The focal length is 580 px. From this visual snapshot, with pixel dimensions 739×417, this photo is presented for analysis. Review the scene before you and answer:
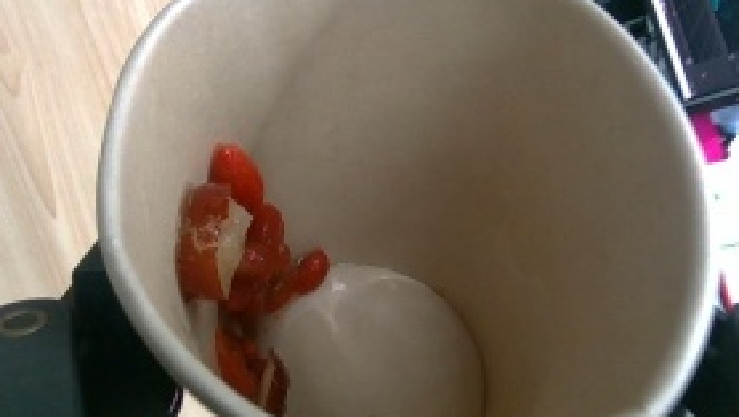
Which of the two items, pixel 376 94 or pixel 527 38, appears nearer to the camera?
pixel 527 38

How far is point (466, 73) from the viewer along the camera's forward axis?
0.370 feet

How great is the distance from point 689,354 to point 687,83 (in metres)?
1.790

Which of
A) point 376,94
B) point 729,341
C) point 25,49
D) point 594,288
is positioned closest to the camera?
point 729,341

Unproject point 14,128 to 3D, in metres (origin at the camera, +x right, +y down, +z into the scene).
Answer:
(-0.196, -0.044, 0.299)

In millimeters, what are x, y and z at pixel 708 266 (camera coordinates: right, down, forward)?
(40, 7, 72)

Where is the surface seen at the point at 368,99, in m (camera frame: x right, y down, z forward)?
(-0.001, -0.024, 0.126)

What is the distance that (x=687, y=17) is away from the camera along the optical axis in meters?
1.580

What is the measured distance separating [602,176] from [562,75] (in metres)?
0.017

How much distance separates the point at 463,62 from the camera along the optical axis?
11.1 cm

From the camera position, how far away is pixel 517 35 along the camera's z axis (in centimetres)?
9.8

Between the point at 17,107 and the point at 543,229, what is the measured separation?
30.4 centimetres

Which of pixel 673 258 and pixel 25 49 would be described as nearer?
pixel 673 258

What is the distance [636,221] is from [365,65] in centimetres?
5.8

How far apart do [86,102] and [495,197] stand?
301 millimetres

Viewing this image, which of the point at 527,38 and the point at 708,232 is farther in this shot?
the point at 527,38

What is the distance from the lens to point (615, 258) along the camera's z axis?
0.089m

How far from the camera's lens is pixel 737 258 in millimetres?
1634

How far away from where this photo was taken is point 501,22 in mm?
98

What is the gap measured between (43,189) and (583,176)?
30.3 centimetres

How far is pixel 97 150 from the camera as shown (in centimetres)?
34.1

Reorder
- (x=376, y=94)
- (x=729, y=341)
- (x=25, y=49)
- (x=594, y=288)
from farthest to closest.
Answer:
1. (x=25, y=49)
2. (x=376, y=94)
3. (x=594, y=288)
4. (x=729, y=341)

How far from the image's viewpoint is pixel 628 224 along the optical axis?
8.7 cm
